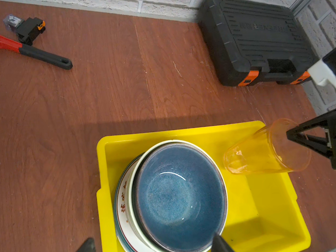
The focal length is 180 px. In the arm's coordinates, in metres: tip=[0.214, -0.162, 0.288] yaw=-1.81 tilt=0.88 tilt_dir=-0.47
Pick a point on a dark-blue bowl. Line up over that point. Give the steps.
Dark-blue bowl: at (178, 199)
Going straight down, the gripper lands at: (116, 229)
Gap right in the picture ≈ 0.098 m
Gap up in the picture ≈ 0.042 m
Picture right, in the arm's axes = (cos(yaw), sin(yaw)) = (cos(-1.81), sin(-1.81)) = (-0.237, -0.972)
Picture up, in the arm's axes = (-sin(yaw), cos(yaw)) = (0.972, -0.237)
Move = gap right * picture right + gap up * picture up = 0.098 * (-0.237, -0.972) + 0.042 * (0.972, -0.237) = (0.018, -0.105) m
Goal = tip + move = (0.214, -0.162) + (0.018, -0.105) = (0.232, -0.267) m
Length of the move = sqrt(0.018^2 + (-0.105)^2) = 0.107 m
Lined up to begin with (within 0.02 m)? 0.107 >= 0.02, so no
